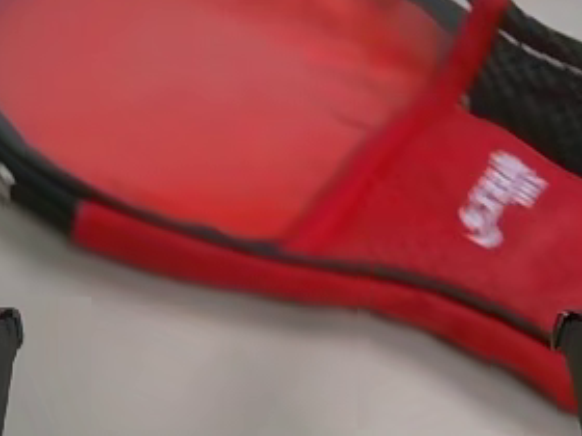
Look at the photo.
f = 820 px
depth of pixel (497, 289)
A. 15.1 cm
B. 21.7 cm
B
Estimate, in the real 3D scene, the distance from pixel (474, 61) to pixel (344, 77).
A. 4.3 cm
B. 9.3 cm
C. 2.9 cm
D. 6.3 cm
A
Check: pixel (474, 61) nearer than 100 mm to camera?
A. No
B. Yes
A
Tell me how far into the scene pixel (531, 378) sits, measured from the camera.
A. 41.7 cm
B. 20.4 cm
B
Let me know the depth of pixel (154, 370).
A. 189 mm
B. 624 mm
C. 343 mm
A
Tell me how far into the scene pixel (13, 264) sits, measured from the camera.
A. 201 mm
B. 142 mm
A
